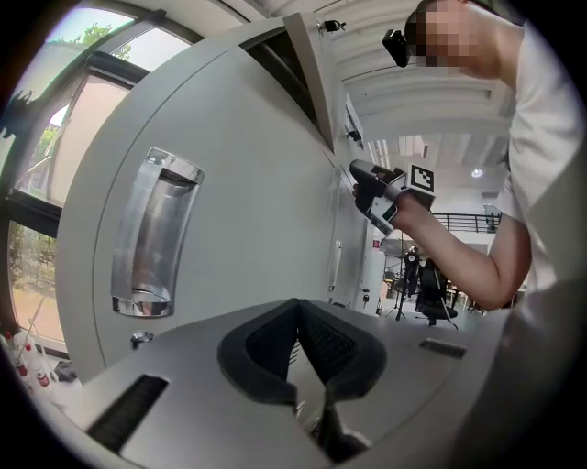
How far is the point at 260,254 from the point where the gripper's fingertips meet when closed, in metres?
0.059

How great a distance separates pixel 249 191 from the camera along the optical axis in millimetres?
121

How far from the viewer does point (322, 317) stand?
7.9cm

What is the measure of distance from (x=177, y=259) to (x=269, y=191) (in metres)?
0.102

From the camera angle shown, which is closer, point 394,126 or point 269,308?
point 269,308

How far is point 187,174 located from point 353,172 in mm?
324

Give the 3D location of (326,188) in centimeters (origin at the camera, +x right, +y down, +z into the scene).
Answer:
(5.5, -8.2, 24.1)

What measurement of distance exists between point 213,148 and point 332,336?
6.06 inches

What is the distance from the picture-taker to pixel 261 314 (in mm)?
81

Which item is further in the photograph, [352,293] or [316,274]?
[352,293]

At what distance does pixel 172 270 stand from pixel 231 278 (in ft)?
0.154

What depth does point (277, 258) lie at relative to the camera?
0.153 meters

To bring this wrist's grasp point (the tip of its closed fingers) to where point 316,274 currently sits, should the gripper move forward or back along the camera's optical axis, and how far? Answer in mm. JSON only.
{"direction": "forward", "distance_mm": 115}

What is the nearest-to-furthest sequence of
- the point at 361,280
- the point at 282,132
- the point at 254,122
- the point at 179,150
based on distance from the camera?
1. the point at 179,150
2. the point at 254,122
3. the point at 282,132
4. the point at 361,280

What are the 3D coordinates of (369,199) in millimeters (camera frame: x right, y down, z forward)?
(173, -81, 301)

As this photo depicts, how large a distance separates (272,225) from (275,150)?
0.282 ft

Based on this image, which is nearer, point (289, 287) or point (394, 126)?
point (289, 287)

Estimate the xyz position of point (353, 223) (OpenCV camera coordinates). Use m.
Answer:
(0.168, -0.030, 0.386)

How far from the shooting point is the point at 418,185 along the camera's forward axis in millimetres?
207

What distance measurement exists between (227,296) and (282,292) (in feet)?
0.232

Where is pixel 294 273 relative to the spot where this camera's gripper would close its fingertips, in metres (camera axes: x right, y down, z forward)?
(-0.009, 0.000, 0.069)

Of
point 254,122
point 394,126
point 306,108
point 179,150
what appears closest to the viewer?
point 179,150

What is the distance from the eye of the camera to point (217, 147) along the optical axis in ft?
0.304

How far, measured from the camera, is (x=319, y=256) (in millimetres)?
229

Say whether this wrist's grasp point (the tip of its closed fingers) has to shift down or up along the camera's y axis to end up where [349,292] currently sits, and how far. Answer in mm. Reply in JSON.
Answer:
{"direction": "down", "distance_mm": 133}

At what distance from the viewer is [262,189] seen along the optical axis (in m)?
0.132

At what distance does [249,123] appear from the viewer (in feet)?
0.369
